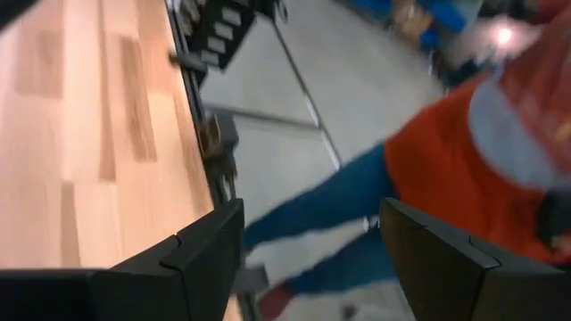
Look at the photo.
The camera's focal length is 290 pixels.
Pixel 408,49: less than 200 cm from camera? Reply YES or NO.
NO
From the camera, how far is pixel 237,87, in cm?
Estimated at 176.7 cm.
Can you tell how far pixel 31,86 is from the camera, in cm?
That's 32.7 cm.
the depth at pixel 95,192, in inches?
Its depth is about 11.7 in.
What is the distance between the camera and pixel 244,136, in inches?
Maybe 62.4 in.
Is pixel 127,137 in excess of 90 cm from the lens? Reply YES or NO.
NO
